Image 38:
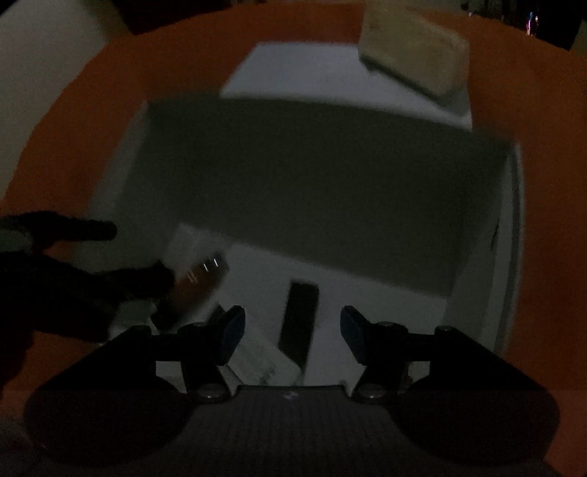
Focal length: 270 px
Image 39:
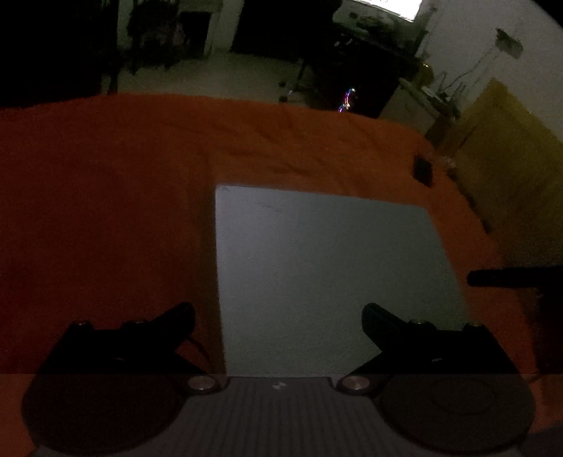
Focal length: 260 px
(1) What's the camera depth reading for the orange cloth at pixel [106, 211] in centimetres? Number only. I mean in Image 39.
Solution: 37.5
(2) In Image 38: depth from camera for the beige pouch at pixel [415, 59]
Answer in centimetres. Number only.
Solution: 24.4
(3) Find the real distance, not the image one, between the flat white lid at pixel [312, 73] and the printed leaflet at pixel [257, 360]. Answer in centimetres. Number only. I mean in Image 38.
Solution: 38.0
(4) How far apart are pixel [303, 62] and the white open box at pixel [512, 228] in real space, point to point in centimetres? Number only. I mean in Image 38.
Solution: 37.0
